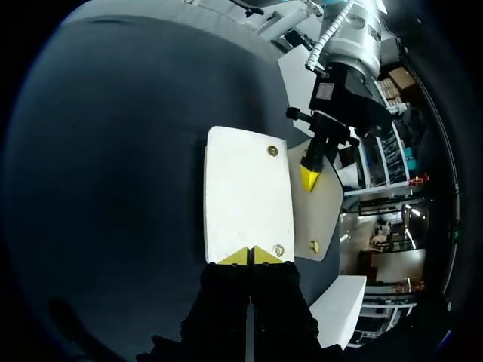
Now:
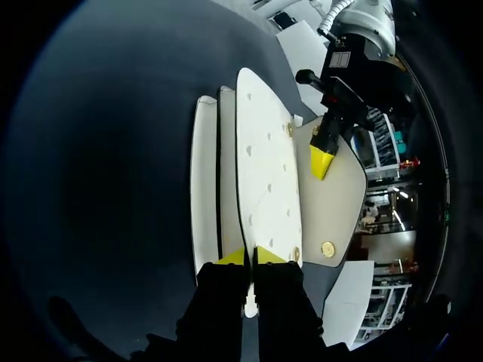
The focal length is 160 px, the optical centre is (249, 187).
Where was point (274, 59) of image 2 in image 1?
[271, 89]
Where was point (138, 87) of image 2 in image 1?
[158, 129]
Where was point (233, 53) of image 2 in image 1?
[230, 91]
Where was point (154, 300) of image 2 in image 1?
[157, 262]
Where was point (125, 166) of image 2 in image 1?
[152, 180]
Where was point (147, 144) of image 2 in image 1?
[165, 167]
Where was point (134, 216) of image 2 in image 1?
[155, 208]
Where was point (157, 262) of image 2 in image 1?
[164, 237]
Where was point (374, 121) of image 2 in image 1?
[385, 138]
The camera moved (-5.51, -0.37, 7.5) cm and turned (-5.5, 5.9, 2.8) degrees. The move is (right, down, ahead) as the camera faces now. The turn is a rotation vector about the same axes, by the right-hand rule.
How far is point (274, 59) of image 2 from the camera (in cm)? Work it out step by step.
In image 1: (271, 89)
Lens distortion: too large to triangulate
Depth by eye ≈ 31.7 cm
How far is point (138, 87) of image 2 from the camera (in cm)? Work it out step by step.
In image 1: (158, 129)
Lens distortion: too large to triangulate
Depth by eye ≈ 9.9 cm
